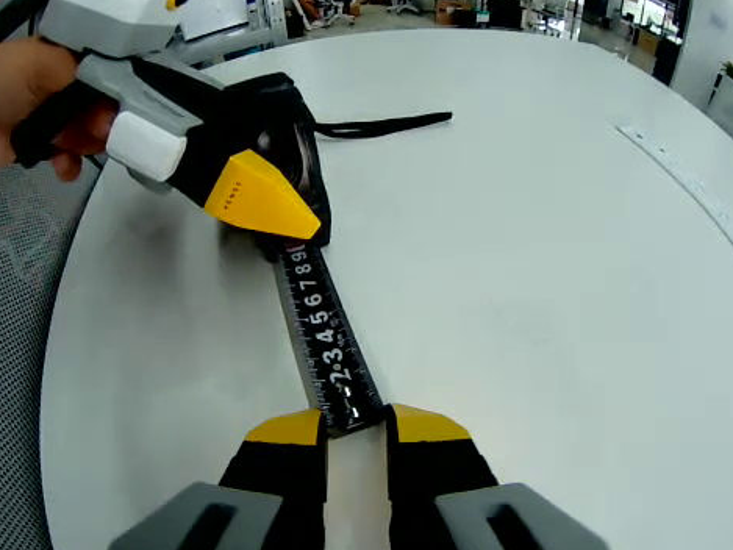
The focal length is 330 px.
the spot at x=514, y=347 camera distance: 14.1 centimeters.
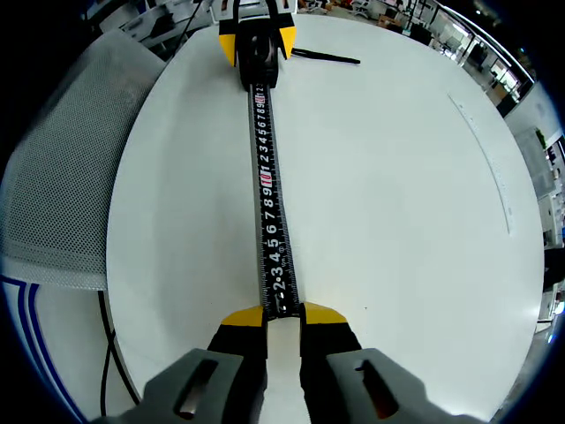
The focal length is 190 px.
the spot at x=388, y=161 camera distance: 15.6 centimeters.
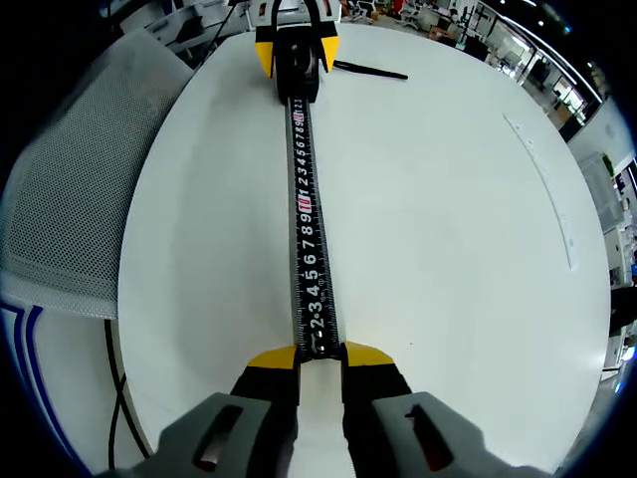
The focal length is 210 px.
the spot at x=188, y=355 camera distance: 12.0 centimeters.
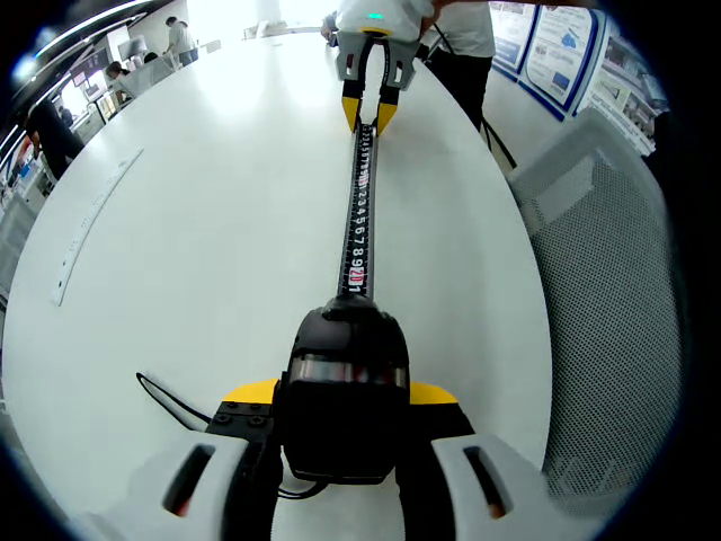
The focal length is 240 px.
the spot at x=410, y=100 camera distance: 33.2 centimeters.
